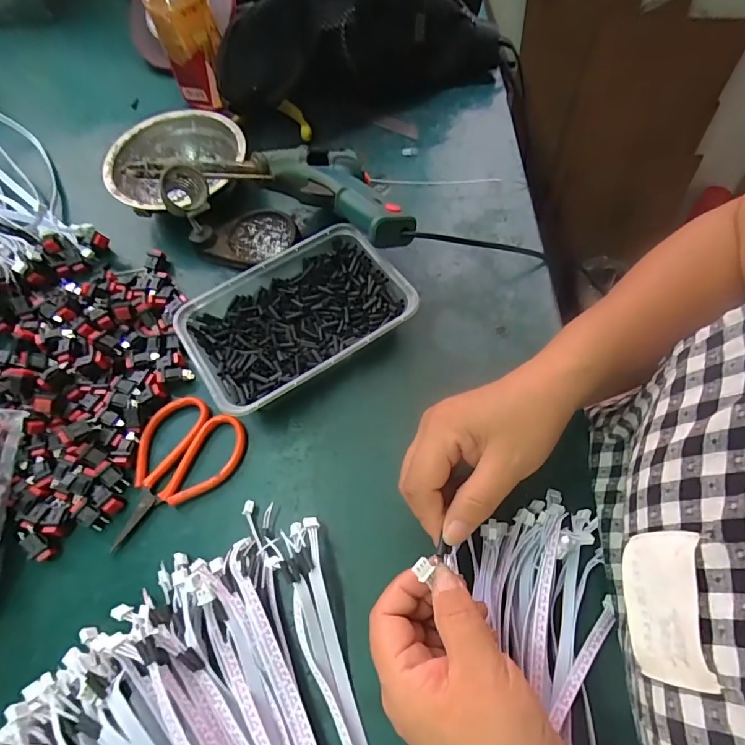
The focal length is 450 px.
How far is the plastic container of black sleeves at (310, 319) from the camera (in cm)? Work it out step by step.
Endpoints: (196, 374), (394, 267)
Real span ≈ 17.7 cm
Span in pixels = √((394 − 196)² + (374 − 267)²) = 225 px
Distance = focal length × real span / span in pixels = 450 × 17.7 / 225 = 35.4 cm
